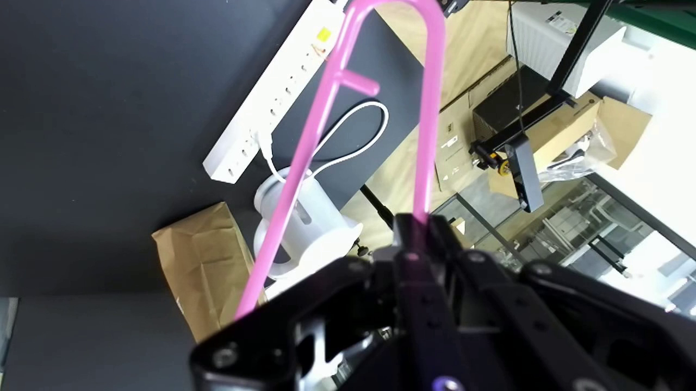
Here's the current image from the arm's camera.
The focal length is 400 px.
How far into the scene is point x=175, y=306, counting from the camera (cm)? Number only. 88.6
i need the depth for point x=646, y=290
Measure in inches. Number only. 158.9
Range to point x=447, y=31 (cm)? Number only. 193.7
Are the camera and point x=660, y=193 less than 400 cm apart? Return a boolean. True
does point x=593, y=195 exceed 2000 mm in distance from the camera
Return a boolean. True
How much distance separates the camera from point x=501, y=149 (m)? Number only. 0.785
